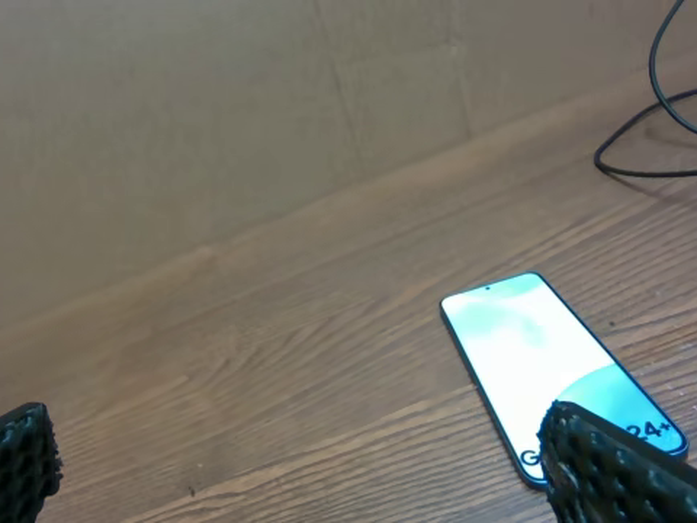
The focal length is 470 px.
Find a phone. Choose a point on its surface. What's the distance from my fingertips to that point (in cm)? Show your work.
Where the fingertips would meet: pixel (278, 429), depth: about 9.5 cm
Phone: pixel (537, 361), depth: about 28.3 cm
Ahead = object depth - fingertip depth = 28.3 - 9.5 = 18.8 cm
Right of the fingertips: about 15.5 cm
Down from the fingertips: about 2.6 cm
Distance = sqrt(ahead^2 + right^2 + down^2) = sqrt(18.8^2 + 15.5^2 + 2.6^2) = 24.5 cm
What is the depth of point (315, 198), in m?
0.63
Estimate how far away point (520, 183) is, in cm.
48.0
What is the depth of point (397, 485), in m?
0.26
